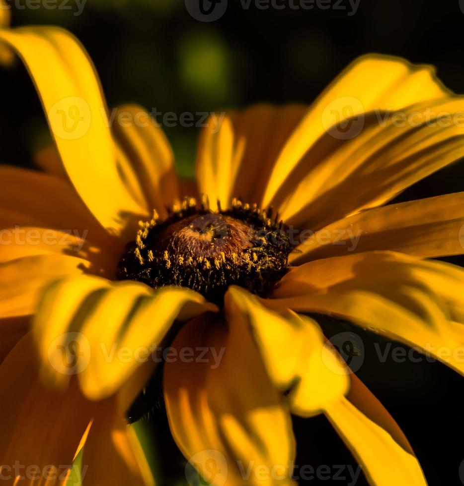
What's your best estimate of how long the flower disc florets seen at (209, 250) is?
About 1.9 centimeters.
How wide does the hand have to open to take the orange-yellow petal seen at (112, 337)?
About 1.1 centimeters.
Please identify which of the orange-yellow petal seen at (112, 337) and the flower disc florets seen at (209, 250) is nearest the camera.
The orange-yellow petal.
